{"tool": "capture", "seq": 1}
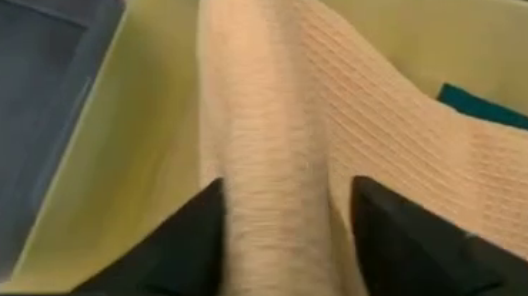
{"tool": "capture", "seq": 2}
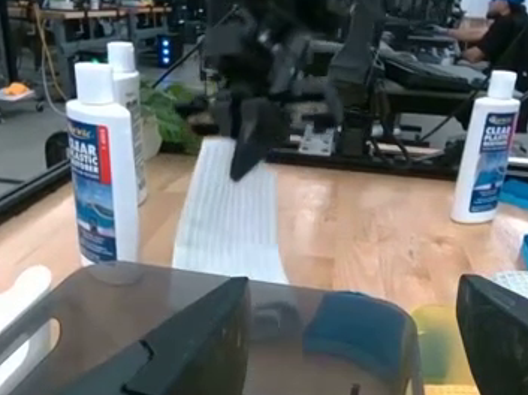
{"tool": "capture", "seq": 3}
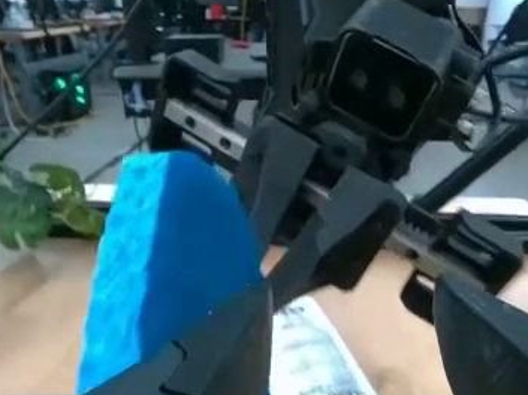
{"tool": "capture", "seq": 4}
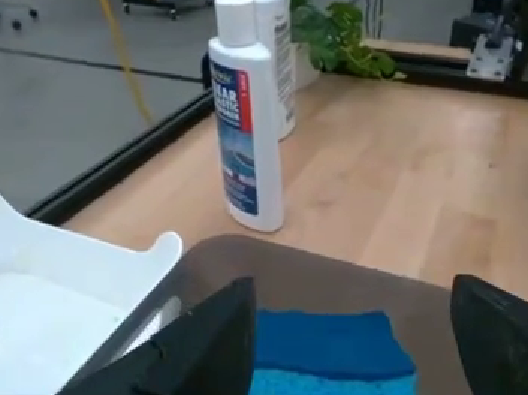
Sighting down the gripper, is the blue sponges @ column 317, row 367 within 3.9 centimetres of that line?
No

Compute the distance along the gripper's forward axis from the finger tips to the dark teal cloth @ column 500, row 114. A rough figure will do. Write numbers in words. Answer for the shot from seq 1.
Nine centimetres

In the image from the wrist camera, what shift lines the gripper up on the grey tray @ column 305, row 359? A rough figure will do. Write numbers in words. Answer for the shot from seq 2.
Left by one centimetre and down by thirteen centimetres

